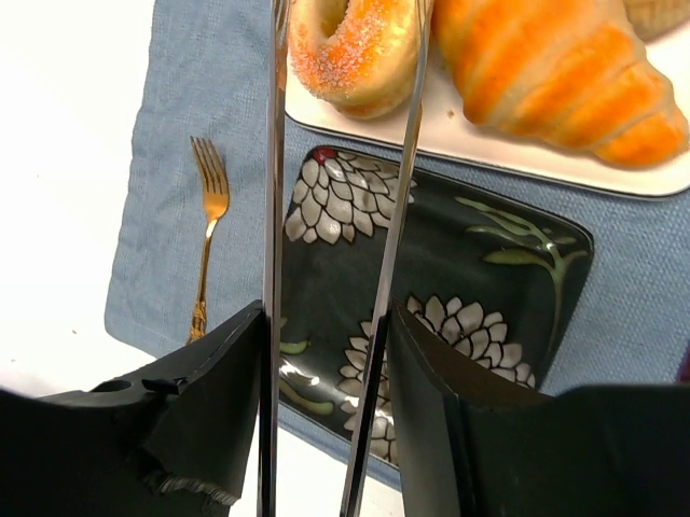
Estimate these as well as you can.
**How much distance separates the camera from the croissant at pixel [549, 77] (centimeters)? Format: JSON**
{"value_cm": 19.0}

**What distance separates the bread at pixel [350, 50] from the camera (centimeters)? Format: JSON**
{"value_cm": 20.4}

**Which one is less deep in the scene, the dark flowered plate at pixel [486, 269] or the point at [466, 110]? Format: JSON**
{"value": "point at [466, 110]"}

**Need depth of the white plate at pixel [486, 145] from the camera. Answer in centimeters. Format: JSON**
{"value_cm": 25.0}

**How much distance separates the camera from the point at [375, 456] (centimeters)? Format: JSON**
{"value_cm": 31.0}

